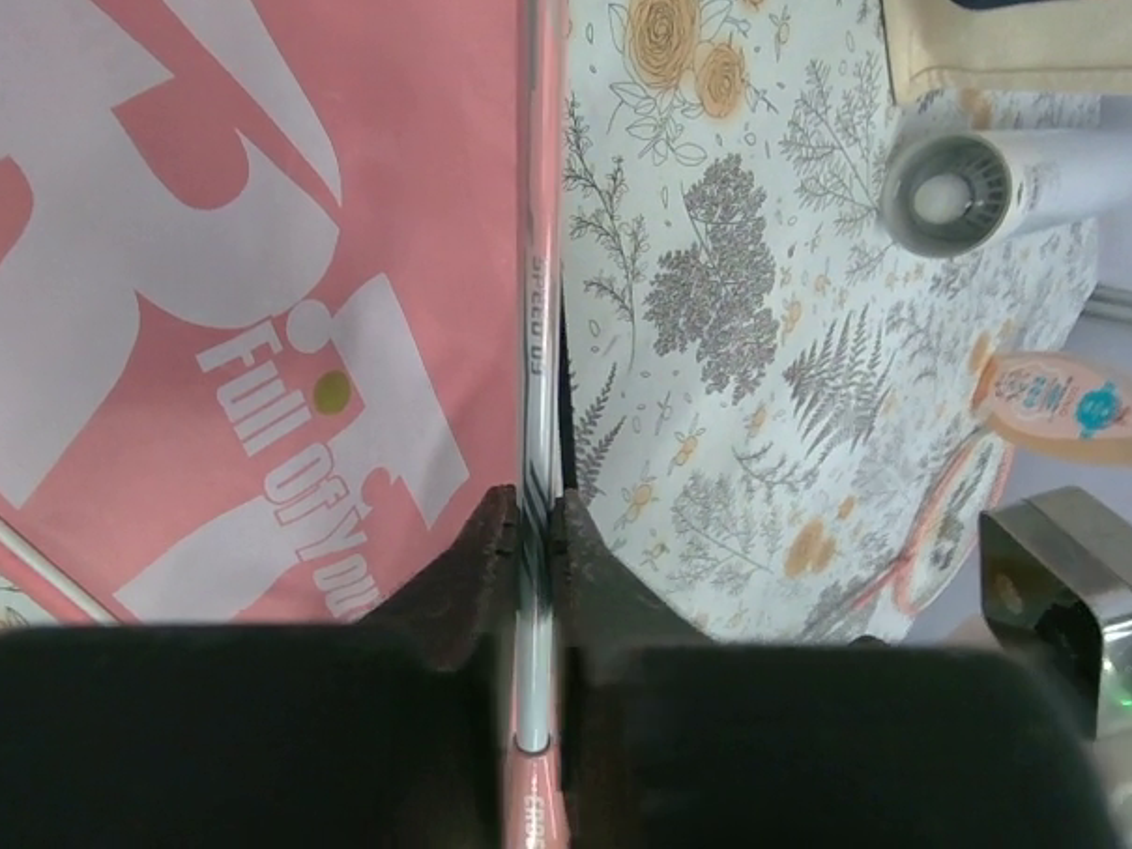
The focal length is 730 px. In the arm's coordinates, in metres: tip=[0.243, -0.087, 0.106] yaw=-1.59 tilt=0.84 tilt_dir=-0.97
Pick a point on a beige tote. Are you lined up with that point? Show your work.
Beige tote: at (1073, 43)
Going straight down, the gripper lands at: (362, 398)
Error right in the image ~ 0.319 m
Error up in the image ~ 0.099 m
Image right, in the arm's axes = (cos(yaw), sin(yaw)) = (cos(-1.59), sin(-1.59)) = (-0.019, -1.000)
Image up, in the arm's axes = (-sin(yaw), cos(yaw)) = (1.000, -0.019)
Move = error right * image right + error up * image up = 0.319 * (-0.019, -1.000) + 0.099 * (1.000, -0.019) = (0.093, -0.321) m
Target = tip + move = (0.243, -0.087) + (0.093, -0.321) = (0.336, -0.408) m
Distance to move = sqrt(0.093**2 + (-0.321)**2) = 0.334 m
Lined up (within 0.02 m)? 0.334 >= 0.02, so no
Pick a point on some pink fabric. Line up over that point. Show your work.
Pink fabric: at (229, 167)
Going straight down, the gripper lands at: (362, 398)
Error right in the image ~ -0.027 m
Error up in the image ~ 0.061 m
Image right, in the arm's axes = (cos(yaw), sin(yaw)) = (cos(-1.59), sin(-1.59)) = (-0.019, -1.000)
Image up, in the arm's axes = (-sin(yaw), cos(yaw)) = (1.000, -0.019)
Move = error right * image right + error up * image up = -0.027 * (-0.019, -1.000) + 0.061 * (1.000, -0.019) = (0.062, 0.026) m
Target = tip + move = (0.243, -0.087) + (0.062, 0.026) = (0.305, -0.061) m
Distance to move = sqrt(0.062**2 + 0.026**2) = 0.067 m
Lined up before moving (within 0.02 m)? 0.067 >= 0.02, so no
